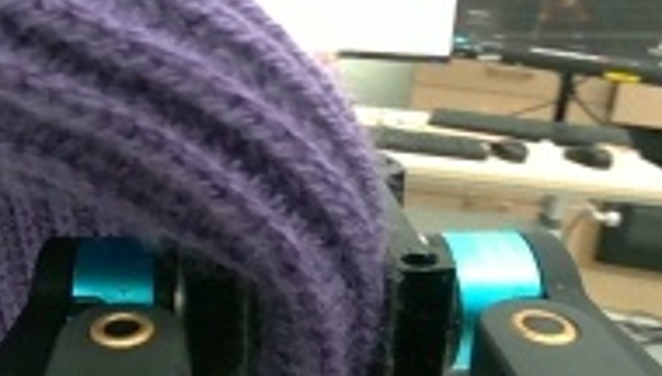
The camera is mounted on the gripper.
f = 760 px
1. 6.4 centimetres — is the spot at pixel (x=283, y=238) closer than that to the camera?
No.
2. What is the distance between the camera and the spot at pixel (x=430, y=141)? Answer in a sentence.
The spot at pixel (x=430, y=141) sits about 159 centimetres away.
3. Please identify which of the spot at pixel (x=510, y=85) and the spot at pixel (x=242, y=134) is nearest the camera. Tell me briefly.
Closer: the spot at pixel (x=242, y=134)
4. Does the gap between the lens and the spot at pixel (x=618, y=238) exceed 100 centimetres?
Yes.
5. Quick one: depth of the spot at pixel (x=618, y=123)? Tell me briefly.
242 centimetres, roughly.
